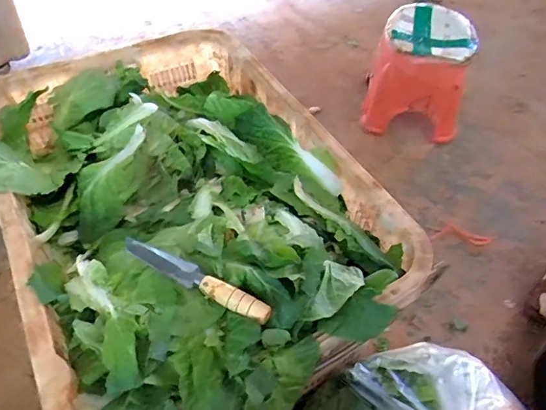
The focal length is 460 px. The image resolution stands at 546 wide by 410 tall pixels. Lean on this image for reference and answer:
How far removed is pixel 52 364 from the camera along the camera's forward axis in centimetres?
48.2

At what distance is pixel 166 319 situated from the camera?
0.484 metres

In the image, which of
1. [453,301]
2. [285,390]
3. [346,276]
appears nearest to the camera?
[285,390]

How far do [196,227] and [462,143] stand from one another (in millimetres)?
936

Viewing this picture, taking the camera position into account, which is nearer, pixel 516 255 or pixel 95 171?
pixel 95 171

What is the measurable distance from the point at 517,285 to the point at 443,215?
0.230m

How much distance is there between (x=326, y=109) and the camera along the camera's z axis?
4.006 ft

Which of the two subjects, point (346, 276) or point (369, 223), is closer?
point (346, 276)

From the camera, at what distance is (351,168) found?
675mm

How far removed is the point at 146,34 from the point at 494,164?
3.904 ft

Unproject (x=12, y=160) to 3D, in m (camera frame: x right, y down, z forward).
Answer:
(-0.380, -0.065, 0.685)

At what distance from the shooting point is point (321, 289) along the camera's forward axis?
0.524 metres

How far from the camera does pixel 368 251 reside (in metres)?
0.588

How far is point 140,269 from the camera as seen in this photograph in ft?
1.776

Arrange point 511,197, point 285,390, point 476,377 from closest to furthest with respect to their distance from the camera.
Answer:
point 285,390
point 476,377
point 511,197

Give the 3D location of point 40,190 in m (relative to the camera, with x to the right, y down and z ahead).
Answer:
(-0.336, -0.021, 0.679)

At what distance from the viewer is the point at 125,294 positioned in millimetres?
517

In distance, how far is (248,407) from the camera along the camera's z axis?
0.438 meters

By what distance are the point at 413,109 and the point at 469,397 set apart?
659mm

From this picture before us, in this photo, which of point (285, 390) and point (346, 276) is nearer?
point (285, 390)

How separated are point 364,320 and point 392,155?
0.624 metres

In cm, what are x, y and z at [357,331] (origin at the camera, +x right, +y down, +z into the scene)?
(9.1, 13.5, 48.6)

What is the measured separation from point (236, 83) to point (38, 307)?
553 mm
